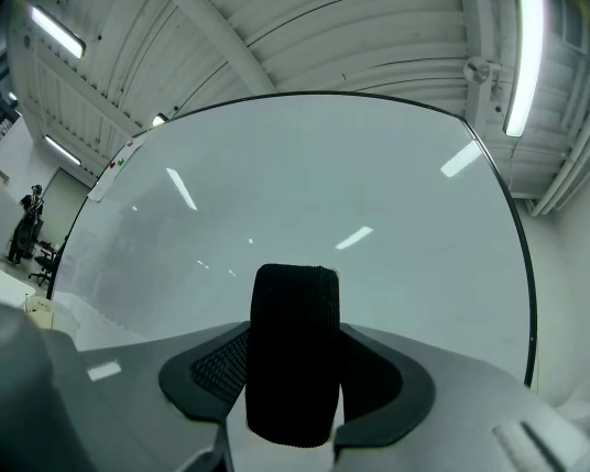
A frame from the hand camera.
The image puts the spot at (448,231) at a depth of 143 millimetres.
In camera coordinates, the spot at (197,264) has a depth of 170 millimetres.
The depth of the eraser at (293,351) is 79 millimetres.
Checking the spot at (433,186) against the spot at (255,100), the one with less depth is the spot at (433,186).
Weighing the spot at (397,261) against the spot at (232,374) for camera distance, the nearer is the spot at (232,374).
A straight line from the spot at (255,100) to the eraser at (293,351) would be 456 millimetres long.
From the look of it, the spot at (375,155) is 198 millimetres from the camera.
